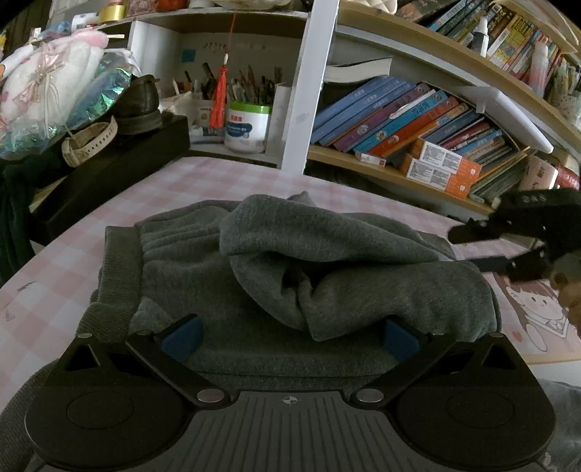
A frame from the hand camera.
Between the spot at 232,420 and the pink checked worktop seen at 174,185, the nearer to the camera turns out to be the spot at 232,420.
Between the spot at 295,358 and the spot at 86,157, the nearer to the camera turns out to be the spot at 295,358.
Between the spot at 380,435 and the spot at 172,297, the nearer to the camera turns out to be the spot at 380,435.
Between the spot at 321,134 and the spot at 310,97, the nearer to the camera turns out to be the spot at 310,97.
The vector from the spot at 321,134 to the spot at 172,297 has a length of 18 inches.
